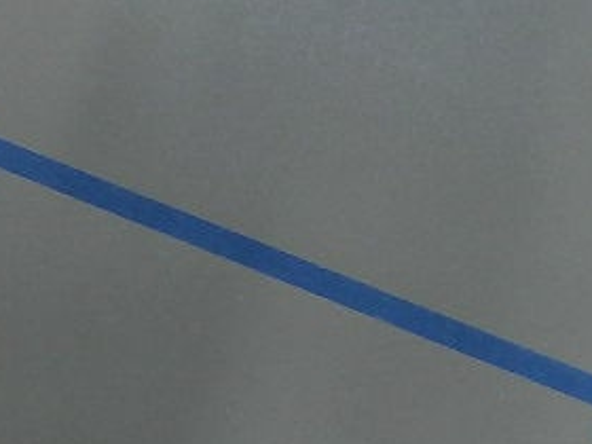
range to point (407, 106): 360 millimeters
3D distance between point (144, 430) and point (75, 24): 147 millimeters
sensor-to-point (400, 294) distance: 356 millimeters
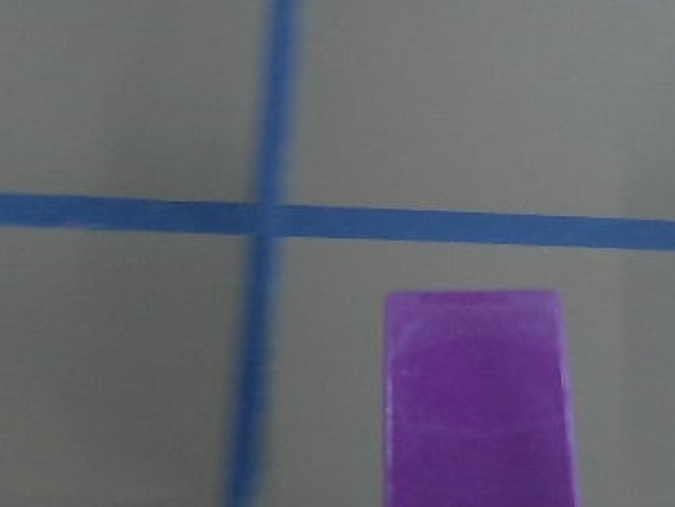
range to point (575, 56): 287 millimeters
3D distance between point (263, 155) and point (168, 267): 45 millimeters
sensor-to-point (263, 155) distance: 277 millimeters
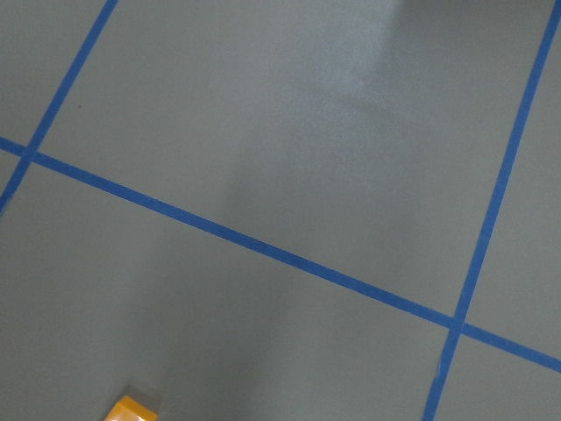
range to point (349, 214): 358 millimeters
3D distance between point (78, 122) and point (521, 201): 404 millimeters
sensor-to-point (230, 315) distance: 342 millimeters
